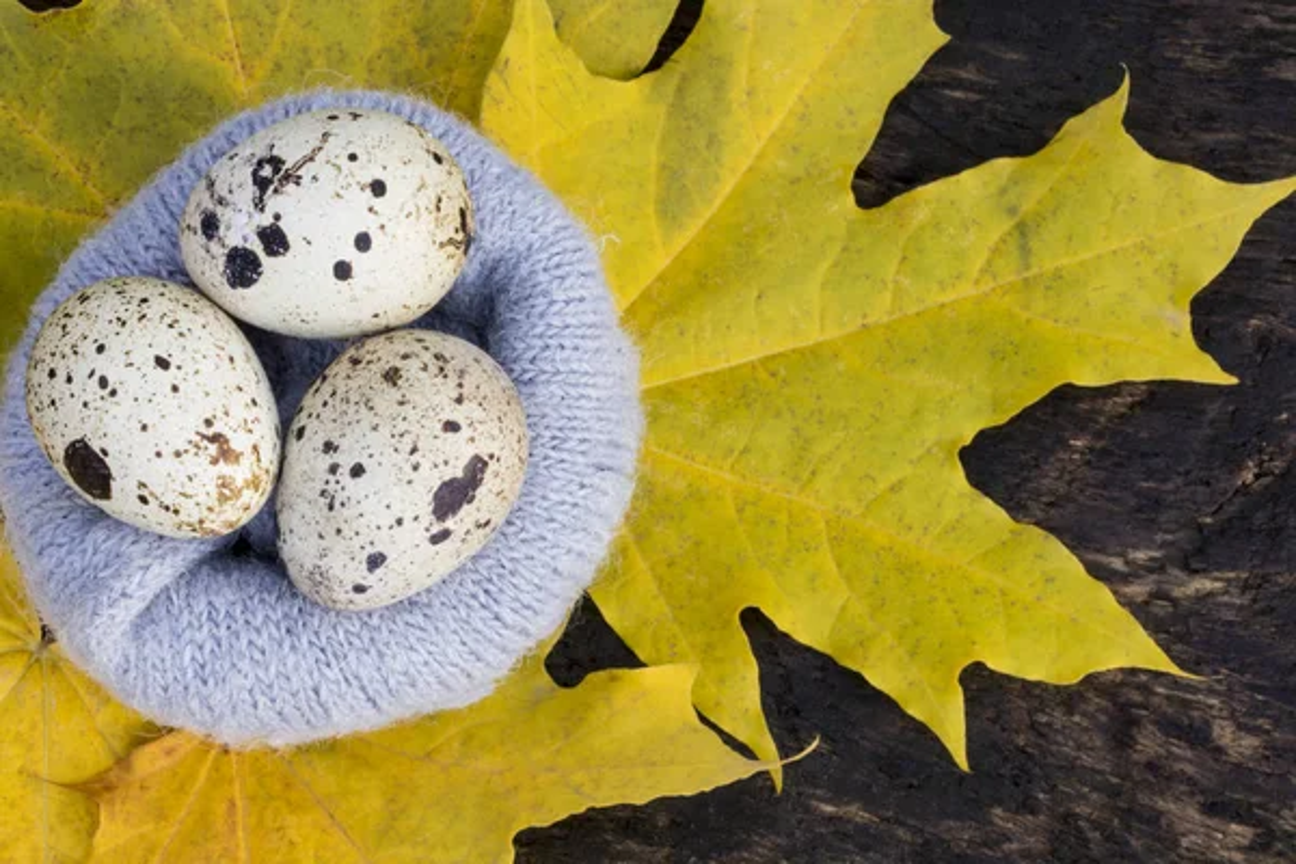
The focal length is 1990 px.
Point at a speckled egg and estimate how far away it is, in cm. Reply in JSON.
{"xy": [329, 225], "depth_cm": 22.1}
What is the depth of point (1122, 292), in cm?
25.2
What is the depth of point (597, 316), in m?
0.24
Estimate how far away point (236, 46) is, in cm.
26.4
